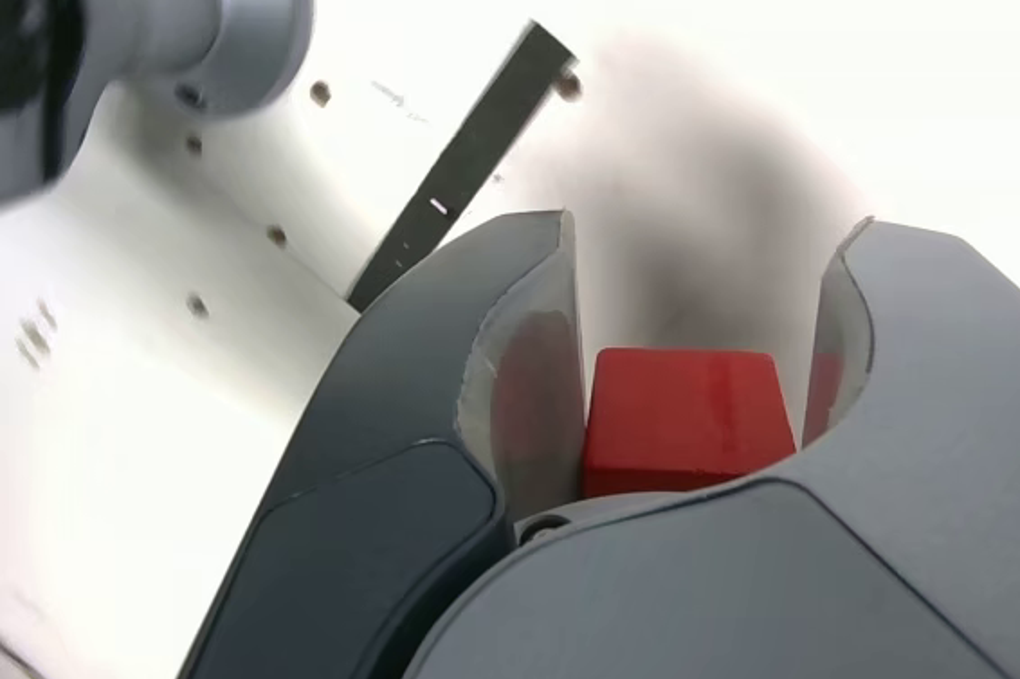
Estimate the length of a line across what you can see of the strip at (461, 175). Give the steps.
Physical size ≈ 2.0 cm
Endpoints: (436, 159), (480, 188)
Size in pixels = √((480 - 436)² + (188 - 159)²) = 53 px
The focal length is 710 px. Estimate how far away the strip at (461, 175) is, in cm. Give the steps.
Distance = focal length · physical size / size in pixels = 710 · 2.0 / 53 = 26.8 cm
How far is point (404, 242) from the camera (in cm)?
29.2
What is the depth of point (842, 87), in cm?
22.6
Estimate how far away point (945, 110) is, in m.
0.22
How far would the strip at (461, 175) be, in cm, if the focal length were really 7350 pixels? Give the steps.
Distance = focal length · physical size / size in pixels = 7350 · 2.0 / 53 = 277.4 cm
